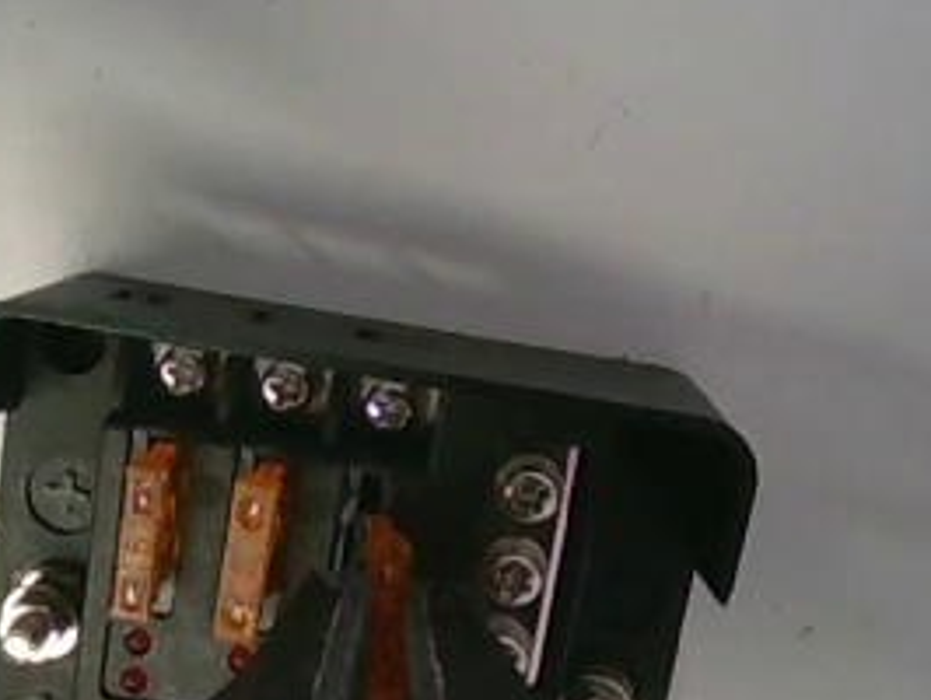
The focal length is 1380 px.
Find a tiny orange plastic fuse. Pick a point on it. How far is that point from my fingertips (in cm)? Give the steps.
Where the fingertips would meet: pixel (356, 607), depth ≈ 14.9 cm
Tiny orange plastic fuse: pixel (155, 481), depth ≈ 15.5 cm
Ahead = object depth − fingertip depth = 15.5 − 14.9 = 0.6 cm
Right of the fingertips ≈ -2.3 cm
Down from the fingertips ≈ -1.3 cm
Total distance = √(ahead² + right² + down²) = √(0.6² + (-2.3)² + (-1.3)²) = 2.7 cm
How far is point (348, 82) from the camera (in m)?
0.171
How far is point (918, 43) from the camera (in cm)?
16.7
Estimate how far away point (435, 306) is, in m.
0.177
